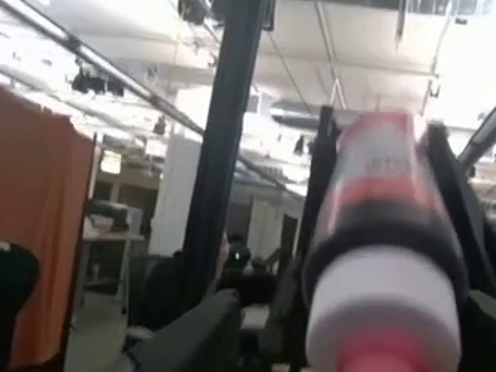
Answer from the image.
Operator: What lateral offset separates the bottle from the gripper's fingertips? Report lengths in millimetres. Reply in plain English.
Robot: 3 millimeters right or so.
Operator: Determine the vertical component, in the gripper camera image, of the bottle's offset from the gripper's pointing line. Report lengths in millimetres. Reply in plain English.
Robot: 17 millimeters up relative to the gripper axis.
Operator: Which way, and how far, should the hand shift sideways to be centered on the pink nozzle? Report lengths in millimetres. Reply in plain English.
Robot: Looks like 2 millimeters right.
